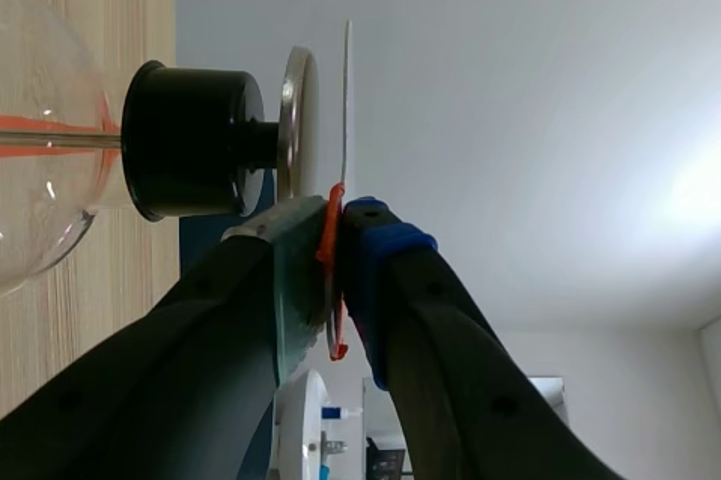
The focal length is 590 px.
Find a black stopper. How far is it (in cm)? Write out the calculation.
Pixel: (197, 142)
Edges: (121, 141), (276, 141)
Size in pixels = 276 − 121 = 155 px
Real size ≈ 3.5 cm
Distance from the camera = focal length × real size ÷ size in pixels = 590 × 3.5 ÷ 155 = 13.3 cm
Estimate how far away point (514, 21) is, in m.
1.231
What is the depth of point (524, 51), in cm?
130.4
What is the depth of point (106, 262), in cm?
38.2
